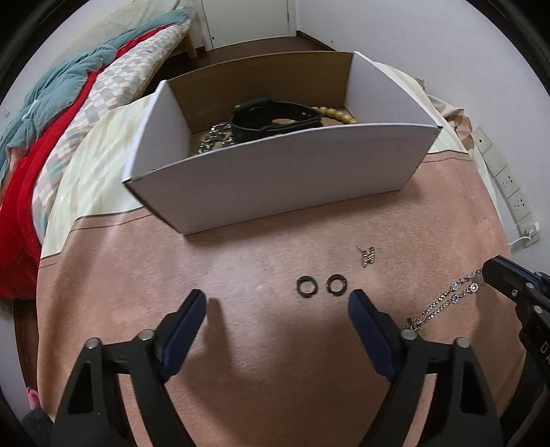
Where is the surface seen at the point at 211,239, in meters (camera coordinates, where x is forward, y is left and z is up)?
(0.143, 0.045, -0.004)

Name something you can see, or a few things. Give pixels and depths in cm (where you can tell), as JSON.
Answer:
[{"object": "silver chain", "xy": [217, 136]}, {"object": "white cardboard box", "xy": [275, 179], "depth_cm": 10.9}, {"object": "small sparkly letter charm", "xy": [367, 256], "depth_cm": 13.1}]

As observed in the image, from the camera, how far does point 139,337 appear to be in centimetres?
6.2

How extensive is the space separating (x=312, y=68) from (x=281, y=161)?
129mm

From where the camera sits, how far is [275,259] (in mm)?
134

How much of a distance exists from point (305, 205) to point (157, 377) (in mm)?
130

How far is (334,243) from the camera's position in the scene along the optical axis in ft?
0.447

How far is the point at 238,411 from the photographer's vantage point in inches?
3.75

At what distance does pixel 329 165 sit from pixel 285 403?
0.143 metres

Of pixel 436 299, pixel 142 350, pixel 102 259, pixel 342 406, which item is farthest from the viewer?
pixel 102 259

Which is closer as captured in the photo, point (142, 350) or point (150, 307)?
point (142, 350)

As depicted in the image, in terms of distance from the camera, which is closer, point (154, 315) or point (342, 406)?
point (342, 406)

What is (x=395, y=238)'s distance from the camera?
134mm

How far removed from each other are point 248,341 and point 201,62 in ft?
6.613

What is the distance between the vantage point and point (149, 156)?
4.00 inches

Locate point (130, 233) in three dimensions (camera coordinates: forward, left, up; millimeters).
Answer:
(148, 125, 0)

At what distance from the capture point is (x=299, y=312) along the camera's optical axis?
120 millimetres

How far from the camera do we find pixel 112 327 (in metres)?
0.117
